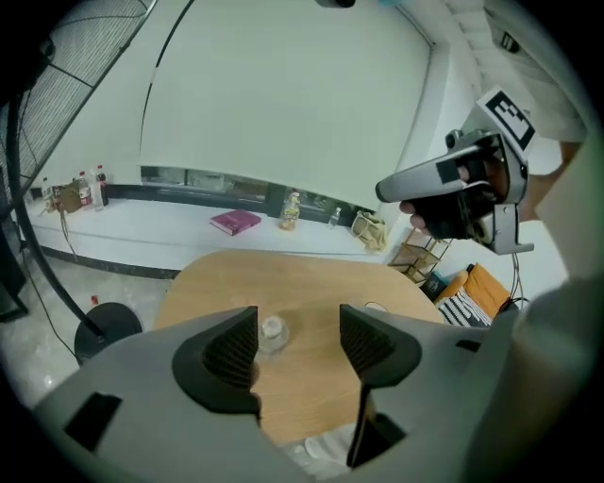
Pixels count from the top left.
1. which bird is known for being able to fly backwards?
the hummingbird
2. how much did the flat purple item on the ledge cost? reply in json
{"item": "flat purple item", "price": null, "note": "can't tell the price from a photo"}
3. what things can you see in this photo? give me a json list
["wooden table", "gripper jaws", "second hand-held gripper", "clear object with a white top", "flat purple item", "bottles", "window ledge", "large pale blind", "orange cushion", "black round base"]
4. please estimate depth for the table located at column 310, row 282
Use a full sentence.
The camera is separated from the table located at column 310, row 282 by 449 mm.
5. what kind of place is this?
it's an indoor room with a wooden table in front of a long white window ledge.
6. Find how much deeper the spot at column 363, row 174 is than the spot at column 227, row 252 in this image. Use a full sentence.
Relative to the camera, the spot at column 363, row 174 is deeper than the spot at column 227, row 252 by 526 mm.
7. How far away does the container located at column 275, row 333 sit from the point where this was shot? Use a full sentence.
The camera sees the container located at column 275, row 333 at a depth of 197 mm.
